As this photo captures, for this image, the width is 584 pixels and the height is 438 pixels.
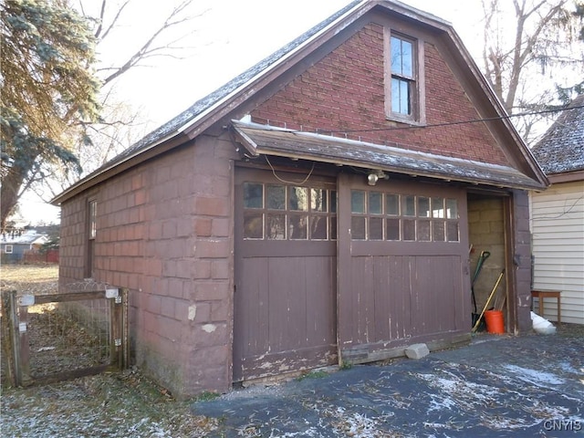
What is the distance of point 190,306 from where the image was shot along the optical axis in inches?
197

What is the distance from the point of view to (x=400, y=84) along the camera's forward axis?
24.9 feet

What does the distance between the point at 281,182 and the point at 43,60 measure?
6.67 m

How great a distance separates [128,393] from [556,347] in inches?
266

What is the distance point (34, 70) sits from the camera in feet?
32.2

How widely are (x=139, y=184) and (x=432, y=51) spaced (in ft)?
17.9

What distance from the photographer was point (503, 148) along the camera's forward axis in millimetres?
8750

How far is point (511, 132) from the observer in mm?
8531

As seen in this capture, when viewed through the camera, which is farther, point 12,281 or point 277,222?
point 12,281

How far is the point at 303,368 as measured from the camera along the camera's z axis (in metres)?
5.93

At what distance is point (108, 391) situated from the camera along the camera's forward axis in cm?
538

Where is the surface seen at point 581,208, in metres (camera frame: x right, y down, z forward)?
(6.33, -0.23, 9.84)

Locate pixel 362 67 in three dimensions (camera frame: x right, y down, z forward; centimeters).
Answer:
(109, -234, 695)

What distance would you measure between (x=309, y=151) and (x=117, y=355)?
3826 millimetres

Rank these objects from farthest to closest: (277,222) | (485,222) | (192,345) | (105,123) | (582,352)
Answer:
1. (105,123)
2. (485,222)
3. (582,352)
4. (277,222)
5. (192,345)

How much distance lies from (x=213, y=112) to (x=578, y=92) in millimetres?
14786

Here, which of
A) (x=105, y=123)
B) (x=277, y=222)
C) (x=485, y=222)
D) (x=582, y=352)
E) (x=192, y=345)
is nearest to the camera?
(x=192, y=345)

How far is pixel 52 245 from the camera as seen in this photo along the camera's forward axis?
3716 centimetres

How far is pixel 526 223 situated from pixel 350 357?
16.2 ft

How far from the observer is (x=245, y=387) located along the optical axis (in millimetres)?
5410

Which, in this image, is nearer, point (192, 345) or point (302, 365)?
point (192, 345)

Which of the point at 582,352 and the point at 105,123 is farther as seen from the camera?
the point at 105,123

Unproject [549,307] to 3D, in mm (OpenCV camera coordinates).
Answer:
(5914, 2020, 10336)
